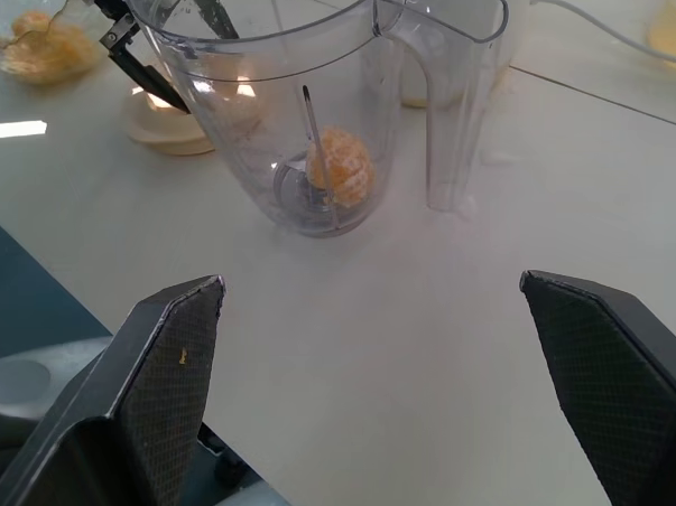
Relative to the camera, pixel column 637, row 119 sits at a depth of 13.4in.
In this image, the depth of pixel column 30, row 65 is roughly 17.2in.
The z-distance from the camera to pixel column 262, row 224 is 13.5in.
